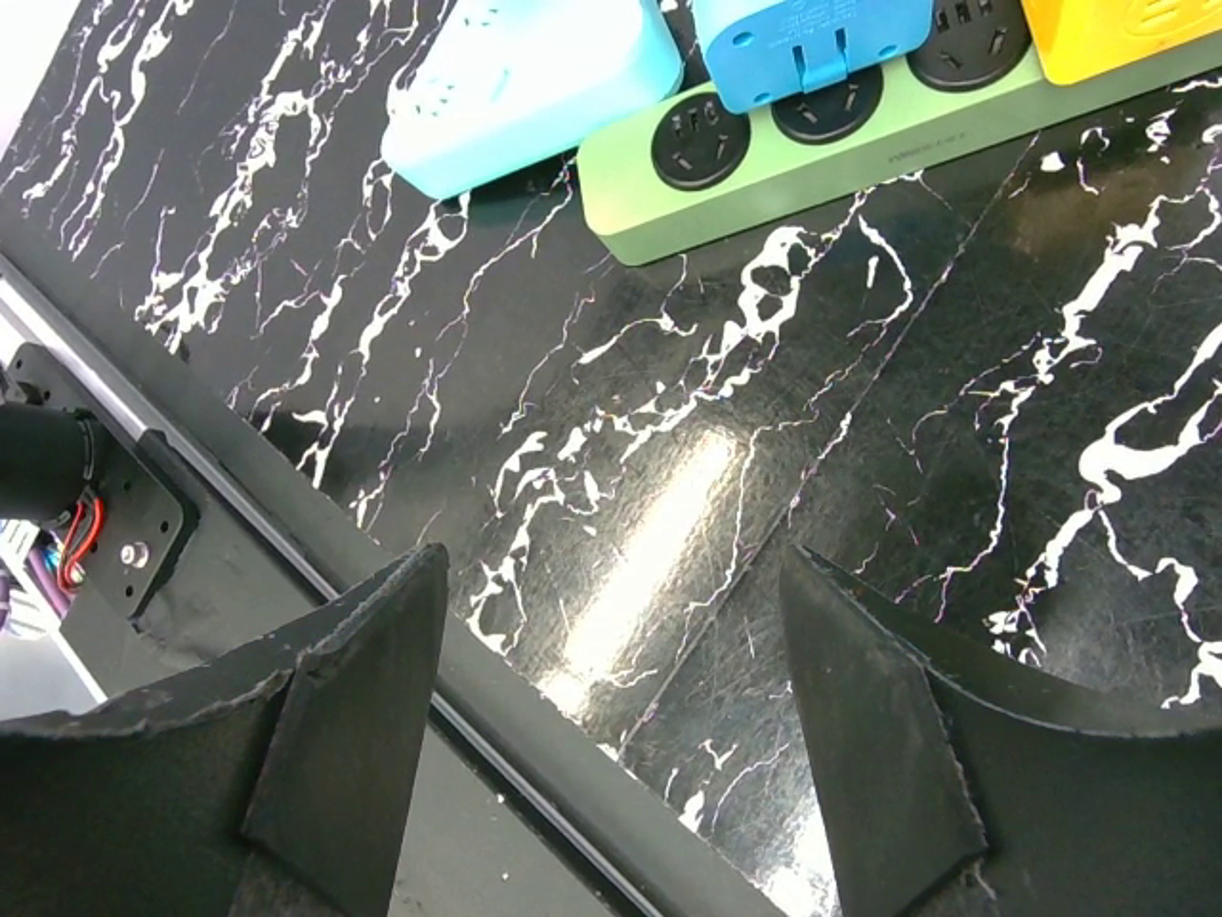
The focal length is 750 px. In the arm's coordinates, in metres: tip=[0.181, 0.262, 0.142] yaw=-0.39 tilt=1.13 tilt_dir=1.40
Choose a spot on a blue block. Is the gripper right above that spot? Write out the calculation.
Blue block: at (770, 48)
Going straight down, the gripper lands at: (766, 589)
Gap right in the image ≈ 0.028 m
Gap up in the image ≈ 0.152 m
Image right, in the arm's axes = (cos(yaw), sin(yaw)) = (cos(-0.39), sin(-0.39)) = (0.925, -0.380)
Image up, in the arm's axes = (-sin(yaw), cos(yaw)) = (0.380, 0.925)
Move = gap right × image right + gap up × image up = 0.028 × (0.925, -0.380) + 0.152 × (0.380, 0.925) = (0.084, 0.130) m
New position = tip + move = (0.181, 0.262) + (0.084, 0.130) = (0.265, 0.392) m
Distance to move = √(0.084² + 0.130²) = 0.155 m
Lined up (within 0.02 m)? 0.155 ≥ 0.02, so no
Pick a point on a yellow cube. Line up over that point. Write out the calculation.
Yellow cube: at (1083, 37)
Going straight down, the gripper lands at: (766, 589)
Gap right in the image ≈ 0.108 m
Gap up in the image ≈ 0.140 m
Image right, in the arm's axes = (cos(yaw), sin(yaw)) = (cos(-0.39), sin(-0.39)) = (0.925, -0.380)
Image up, in the arm's axes = (-sin(yaw), cos(yaw)) = (0.380, 0.925)
Move = gap right × image right + gap up × image up = 0.108 × (0.925, -0.380) + 0.140 × (0.380, 0.925) = (0.153, 0.088) m
New position = tip + move = (0.181, 0.262) + (0.153, 0.088) = (0.334, 0.350) m
Distance to move = √(0.153² + 0.088²) = 0.177 m
Lined up to begin with (within 0.02 m)? 0.177 ≥ 0.02, so no
